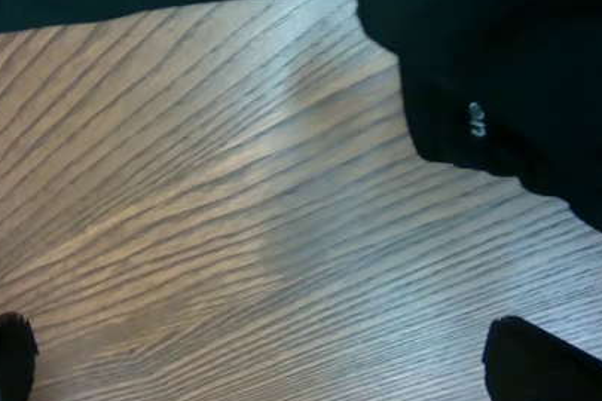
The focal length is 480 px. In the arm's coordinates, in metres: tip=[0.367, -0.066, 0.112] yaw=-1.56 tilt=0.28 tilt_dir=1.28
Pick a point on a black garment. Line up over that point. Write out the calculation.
Black garment: pixel (549, 5)
Going straight down, the gripper lands at: (336, 153)
Offset right in the picture ≈ 0.060 m
Offset up in the picture ≈ 0.062 m
Picture right, in the arm's axes = (cos(yaw), sin(yaw)) = (cos(-1.56), sin(-1.56)) = (0.011, -1.000)
Picture up, in the arm's axes = (-sin(yaw), cos(yaw)) = (1.000, 0.011)
Move = offset right × picture right + offset up × picture up = 0.060 × (0.011, -1.000) + 0.062 × (1.000, 0.011) = (0.063, -0.059) m
Goal = tip + move = (0.367, -0.066) + (0.063, -0.059) = (0.430, -0.125) m
Length of the move = √(0.063² + (-0.059)²) = 0.086 m
Lined up already (within 0.02 m)? 0.086 ≥ 0.02, so no
